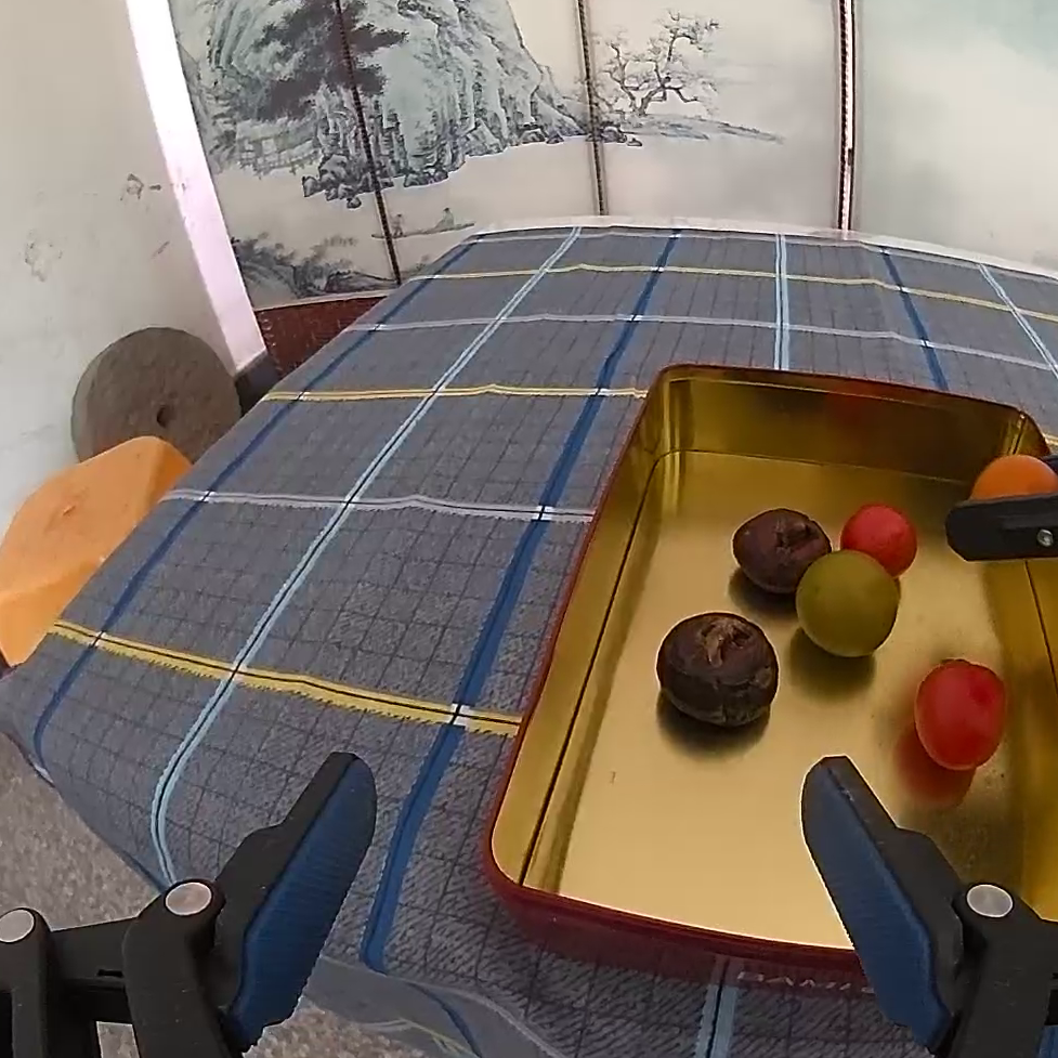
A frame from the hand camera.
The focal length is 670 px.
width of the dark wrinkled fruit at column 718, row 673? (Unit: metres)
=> Something like 0.039 m.
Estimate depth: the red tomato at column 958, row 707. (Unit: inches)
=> Roughly 7.0 in from the viewpoint.
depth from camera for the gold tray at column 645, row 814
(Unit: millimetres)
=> About 194 mm from the camera.
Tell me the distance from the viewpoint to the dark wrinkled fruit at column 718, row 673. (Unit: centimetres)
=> Depth: 19.8 cm.
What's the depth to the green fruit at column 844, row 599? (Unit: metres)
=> The depth is 0.208 m.
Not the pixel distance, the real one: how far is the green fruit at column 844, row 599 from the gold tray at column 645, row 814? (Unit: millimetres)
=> Around 94 mm.
